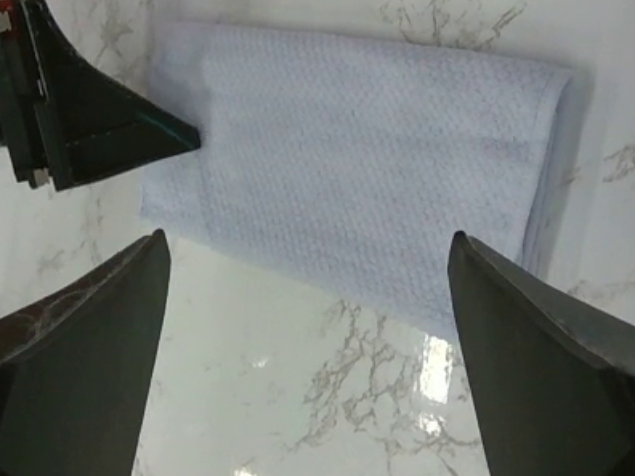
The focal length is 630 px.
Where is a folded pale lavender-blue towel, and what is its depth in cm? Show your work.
Location: (366, 162)
Edge pixels: (328, 291), (366, 39)
Size in pixels = √((366 − 328)² + (291 − 39)²) = 255 px
Real size ≈ 13.6 cm
Depth = focal length × real size / size in pixels = 630 × 13.6 / 255 = 33.6 cm
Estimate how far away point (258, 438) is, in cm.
37.7
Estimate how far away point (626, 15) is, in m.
0.263
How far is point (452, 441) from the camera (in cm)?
30.8
